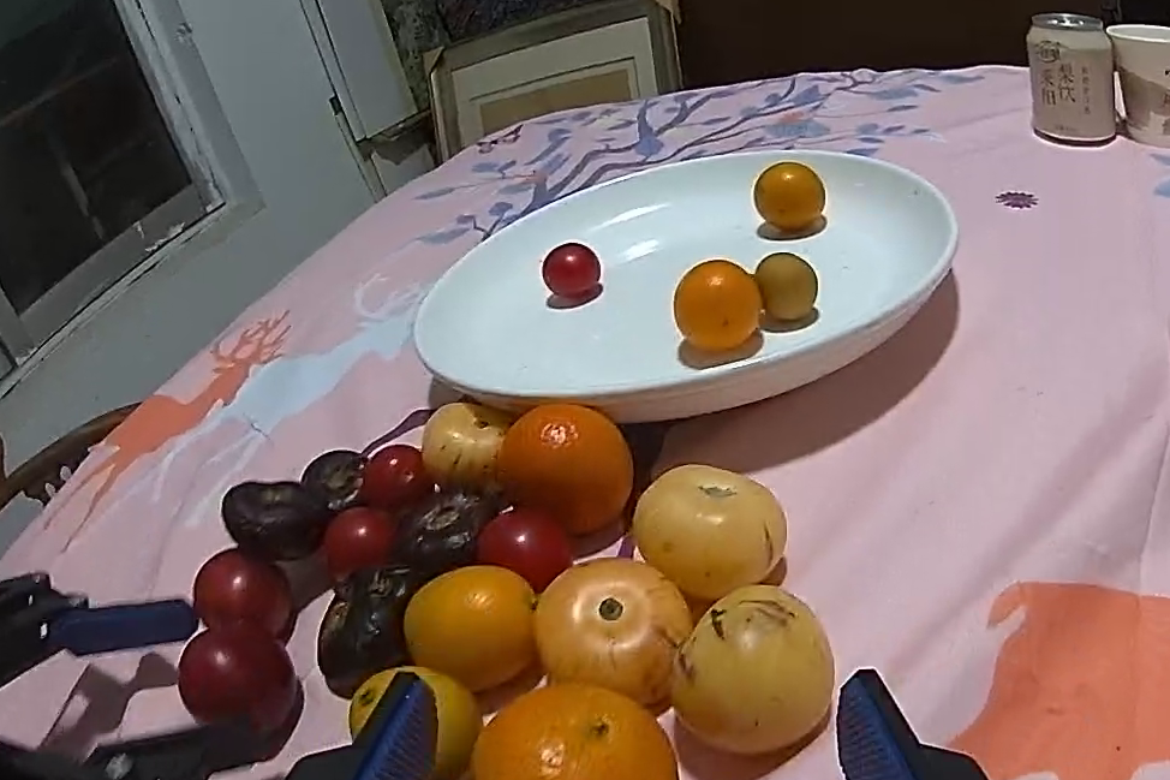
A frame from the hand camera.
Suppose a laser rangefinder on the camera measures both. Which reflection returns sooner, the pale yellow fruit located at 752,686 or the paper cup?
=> the pale yellow fruit
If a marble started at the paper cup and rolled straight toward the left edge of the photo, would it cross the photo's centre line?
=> yes
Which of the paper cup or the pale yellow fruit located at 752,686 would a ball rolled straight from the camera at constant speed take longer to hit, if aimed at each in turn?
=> the paper cup
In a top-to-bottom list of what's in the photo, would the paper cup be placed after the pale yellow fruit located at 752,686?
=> no
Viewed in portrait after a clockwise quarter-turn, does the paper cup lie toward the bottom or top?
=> bottom
